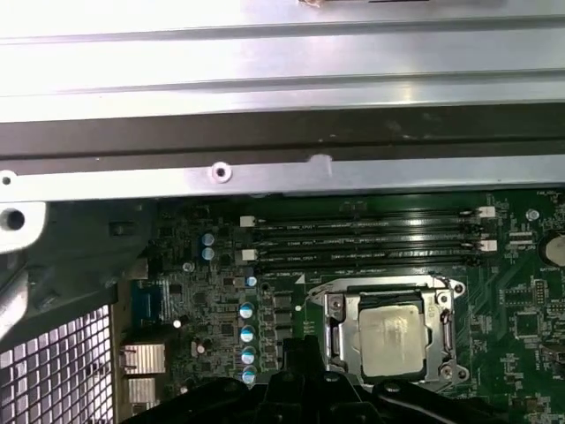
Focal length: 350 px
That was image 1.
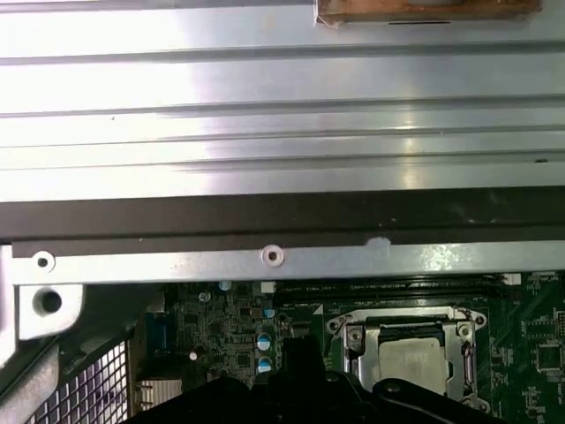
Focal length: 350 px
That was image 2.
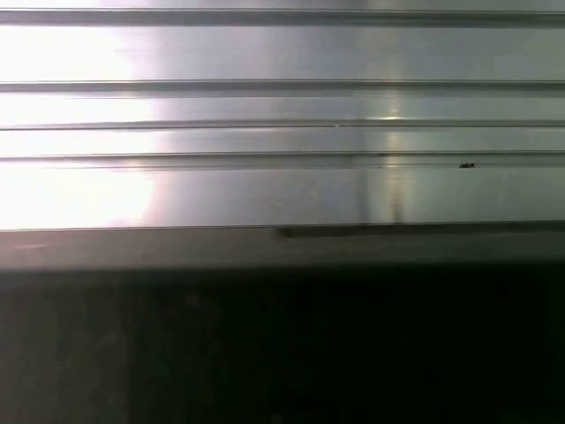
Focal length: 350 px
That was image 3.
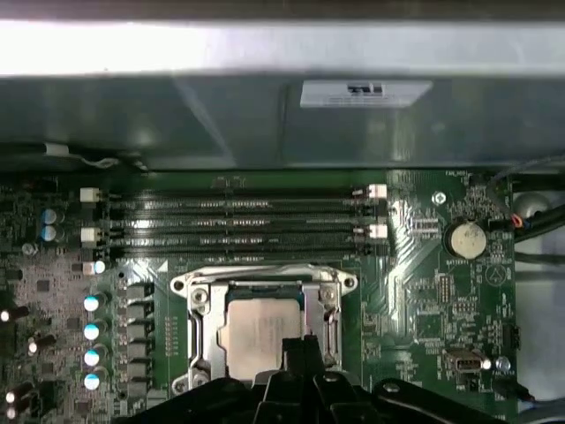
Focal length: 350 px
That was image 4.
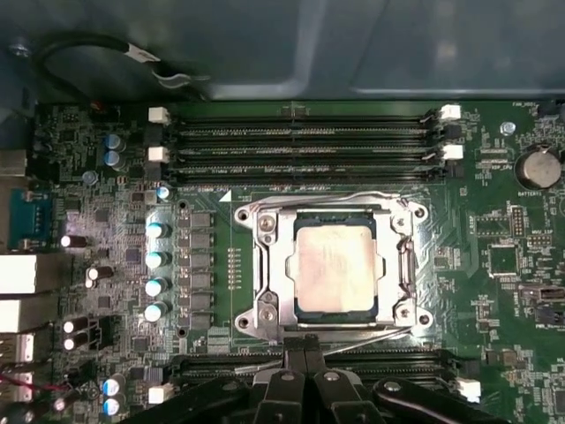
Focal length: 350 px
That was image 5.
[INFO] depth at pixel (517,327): 184 mm
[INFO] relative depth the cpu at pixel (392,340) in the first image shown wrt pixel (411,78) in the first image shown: -38 mm
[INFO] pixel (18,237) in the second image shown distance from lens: 77 mm
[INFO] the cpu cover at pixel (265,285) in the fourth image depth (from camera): 192 mm
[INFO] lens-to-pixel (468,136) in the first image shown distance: 79 mm
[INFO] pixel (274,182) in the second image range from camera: 260 mm
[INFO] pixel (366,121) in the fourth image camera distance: 109 mm
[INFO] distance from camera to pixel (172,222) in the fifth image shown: 185 mm
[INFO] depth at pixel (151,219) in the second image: 76 mm
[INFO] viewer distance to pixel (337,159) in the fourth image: 169 mm
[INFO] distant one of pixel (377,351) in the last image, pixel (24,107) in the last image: pixel (377,351) in the last image
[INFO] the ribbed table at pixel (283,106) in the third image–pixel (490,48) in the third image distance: 122 mm
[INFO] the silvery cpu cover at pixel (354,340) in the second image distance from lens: 216 mm
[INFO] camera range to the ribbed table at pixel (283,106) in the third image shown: 196 mm
